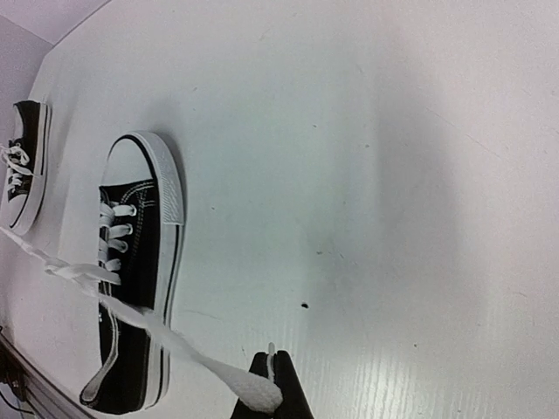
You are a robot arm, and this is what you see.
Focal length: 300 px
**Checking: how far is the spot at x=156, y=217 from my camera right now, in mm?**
I'd say 223 mm.

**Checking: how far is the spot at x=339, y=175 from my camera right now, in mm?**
I'd say 197 mm.

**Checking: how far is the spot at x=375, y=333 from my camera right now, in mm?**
I'd say 168 mm.

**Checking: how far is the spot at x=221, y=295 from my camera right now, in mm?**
I'd say 217 mm.

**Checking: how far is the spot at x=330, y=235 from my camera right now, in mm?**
I'd say 192 mm.

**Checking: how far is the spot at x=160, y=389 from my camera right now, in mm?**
I'd say 212 mm.

